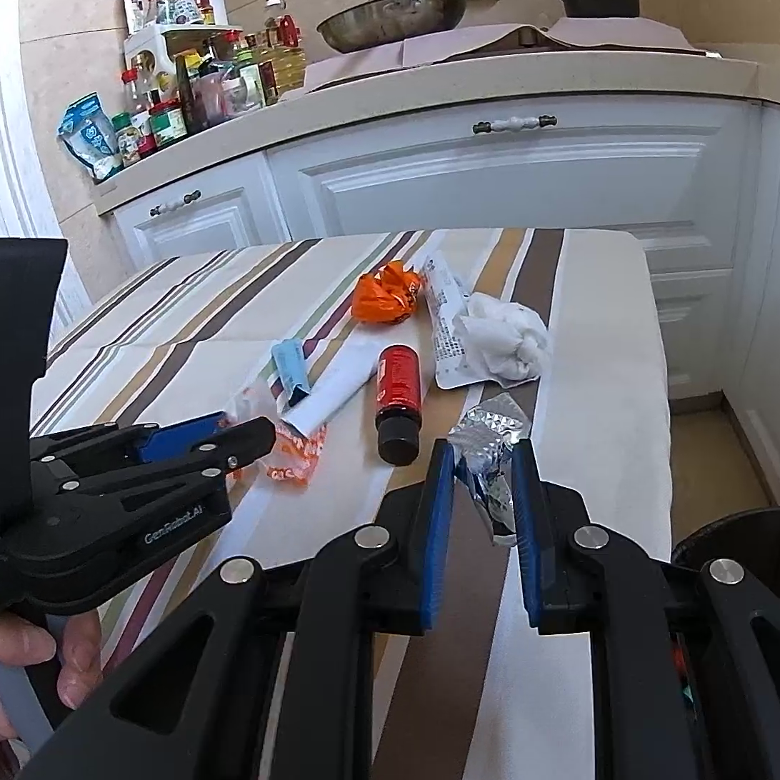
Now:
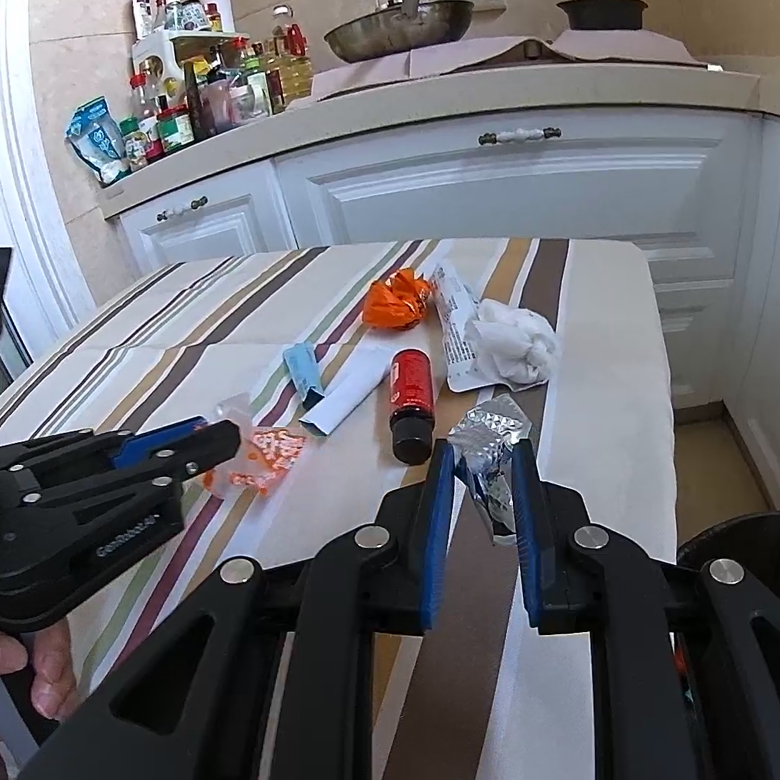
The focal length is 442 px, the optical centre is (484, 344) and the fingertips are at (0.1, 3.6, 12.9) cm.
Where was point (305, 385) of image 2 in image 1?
[291, 383]
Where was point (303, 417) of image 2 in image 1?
[285, 416]
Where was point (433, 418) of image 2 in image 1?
[420, 417]
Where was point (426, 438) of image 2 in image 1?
[412, 438]
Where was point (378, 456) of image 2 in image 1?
[364, 456]
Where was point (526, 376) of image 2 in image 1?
[517, 373]
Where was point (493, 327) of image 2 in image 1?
[482, 323]
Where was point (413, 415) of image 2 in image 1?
[400, 414]
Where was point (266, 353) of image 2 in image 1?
[255, 349]
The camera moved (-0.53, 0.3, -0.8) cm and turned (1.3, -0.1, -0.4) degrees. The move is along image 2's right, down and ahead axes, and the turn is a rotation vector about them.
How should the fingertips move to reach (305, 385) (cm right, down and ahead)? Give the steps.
In image 1: (291, 383)
Lens distortion: too large to triangulate
Depth: about 25.5 cm
Right of the camera: about -11.0 cm
Down from the camera: about 2.5 cm
Offset = (right, down, depth) - fingertips = (-11.0, 2.5, 25.5) - (0.1, 3.6, 12.9) = (-11.1, -1.1, 12.6) cm
Is that point where the fingertips would close? no
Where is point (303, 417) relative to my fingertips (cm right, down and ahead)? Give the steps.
In image 1: (285, 416)
Lens distortion: too large to triangulate
Depth: about 23.0 cm
Right of the camera: about -10.1 cm
Down from the camera: about 4.1 cm
Offset = (right, down, depth) - fingertips = (-10.1, 4.1, 23.0) - (0.1, 3.6, 12.9) = (-10.2, 0.5, 10.1) cm
Is that point where the fingertips would close? no
